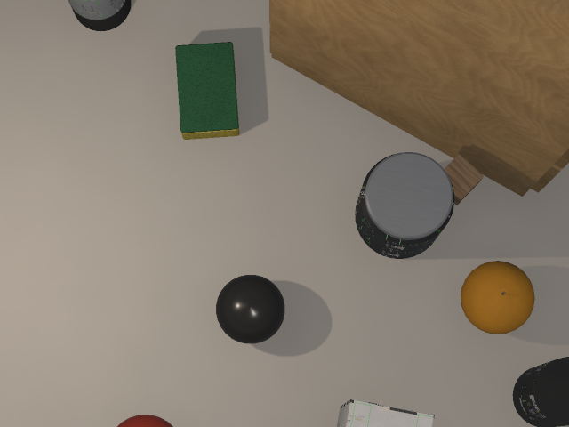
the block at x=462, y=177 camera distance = 1.43 meters.
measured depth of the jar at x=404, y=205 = 1.33 meters.
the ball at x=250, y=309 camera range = 1.37 meters.
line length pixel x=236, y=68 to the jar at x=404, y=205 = 0.26 meters.
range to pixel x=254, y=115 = 1.47 meters.
